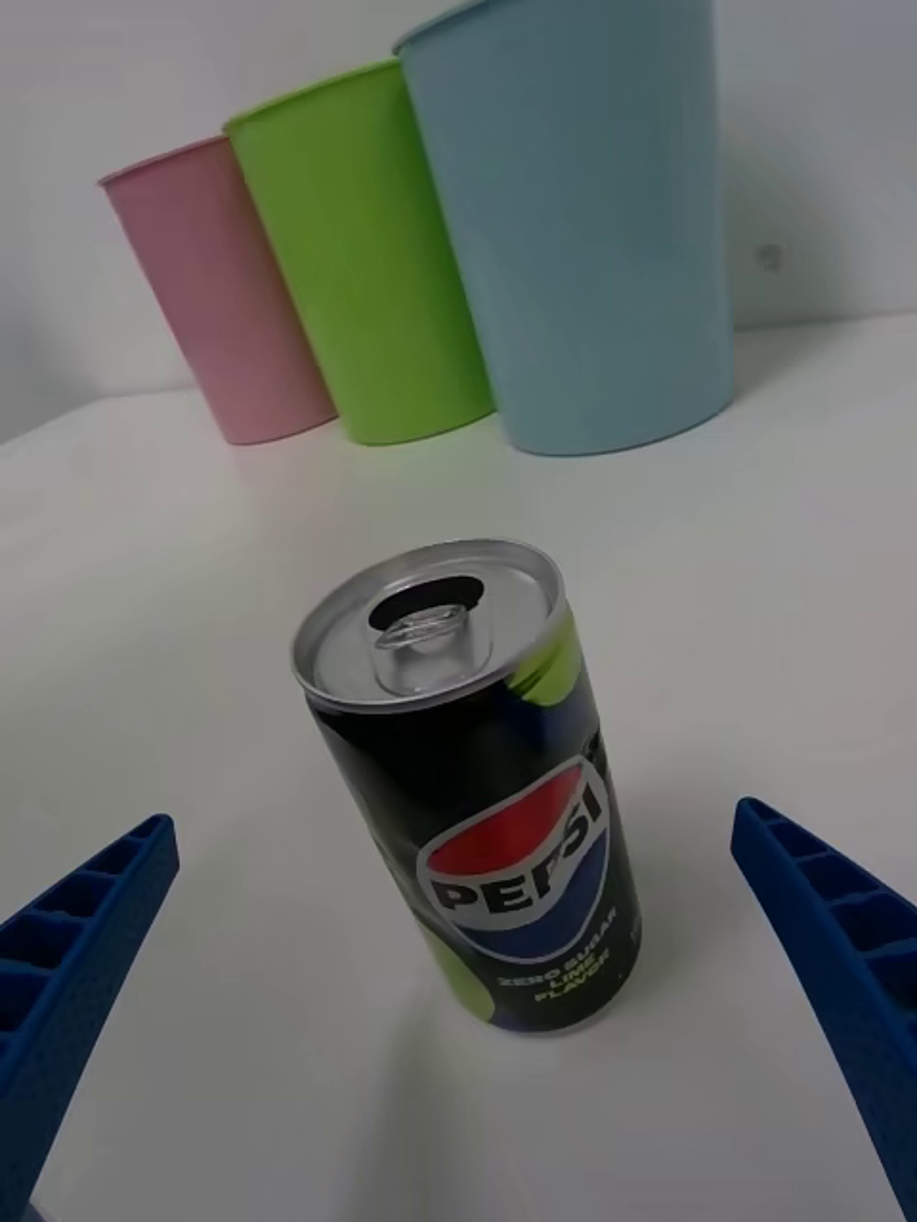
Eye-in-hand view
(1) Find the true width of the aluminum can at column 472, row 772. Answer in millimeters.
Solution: 51 millimeters
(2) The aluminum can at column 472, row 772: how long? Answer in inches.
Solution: 4.4 inches
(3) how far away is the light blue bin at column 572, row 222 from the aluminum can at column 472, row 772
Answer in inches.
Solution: 13.1 inches
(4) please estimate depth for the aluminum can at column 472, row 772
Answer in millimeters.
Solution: 125 millimeters
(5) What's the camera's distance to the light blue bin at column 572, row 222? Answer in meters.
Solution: 0.367 meters
